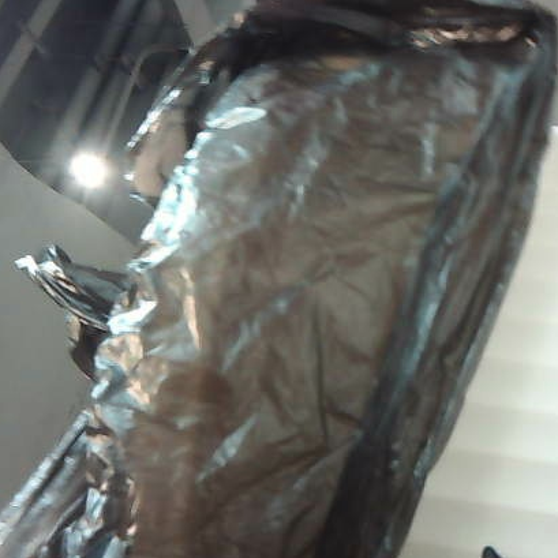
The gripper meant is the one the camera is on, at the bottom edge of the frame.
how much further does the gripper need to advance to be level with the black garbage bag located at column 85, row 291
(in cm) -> 11.2cm.
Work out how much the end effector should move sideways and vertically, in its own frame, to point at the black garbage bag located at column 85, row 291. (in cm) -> 8.2cm left, 2.2cm down.
